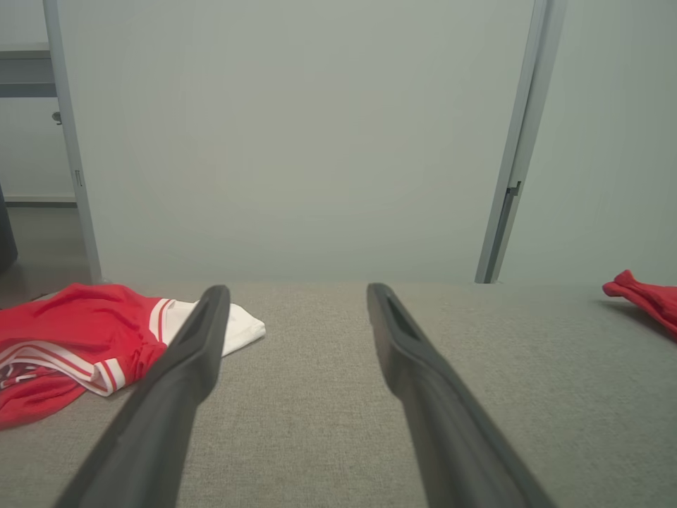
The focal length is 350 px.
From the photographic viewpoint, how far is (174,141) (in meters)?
0.71

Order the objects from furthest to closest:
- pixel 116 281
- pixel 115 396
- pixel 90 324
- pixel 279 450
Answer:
pixel 116 281, pixel 90 324, pixel 115 396, pixel 279 450

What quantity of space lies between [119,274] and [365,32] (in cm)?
76.2

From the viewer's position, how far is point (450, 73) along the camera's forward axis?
751 millimetres

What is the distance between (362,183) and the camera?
0.80 m

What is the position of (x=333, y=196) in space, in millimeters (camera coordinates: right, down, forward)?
(-15, -130, 801)

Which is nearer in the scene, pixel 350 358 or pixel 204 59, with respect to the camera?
pixel 350 358

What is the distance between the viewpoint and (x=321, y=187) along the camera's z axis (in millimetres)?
790

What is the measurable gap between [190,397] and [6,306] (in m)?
1.58

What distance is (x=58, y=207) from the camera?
2.39m

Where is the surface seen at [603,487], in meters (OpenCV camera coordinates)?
(0.189, 0.166, 0.249)

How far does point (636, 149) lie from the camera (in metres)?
0.87

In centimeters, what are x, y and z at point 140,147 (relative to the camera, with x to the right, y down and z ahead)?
(-41.8, -22.6, 70.2)

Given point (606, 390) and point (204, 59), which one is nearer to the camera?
point (606, 390)

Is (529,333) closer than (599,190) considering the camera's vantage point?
Yes

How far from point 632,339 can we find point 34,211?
10.455ft

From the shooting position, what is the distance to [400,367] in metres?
0.08

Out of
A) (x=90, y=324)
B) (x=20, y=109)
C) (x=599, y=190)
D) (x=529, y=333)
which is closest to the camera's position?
(x=90, y=324)

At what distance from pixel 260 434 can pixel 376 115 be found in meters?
0.68

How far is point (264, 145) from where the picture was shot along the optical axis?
74.1cm

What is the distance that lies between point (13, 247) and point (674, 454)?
2.08 metres

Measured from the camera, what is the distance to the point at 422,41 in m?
0.72

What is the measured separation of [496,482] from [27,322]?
451mm
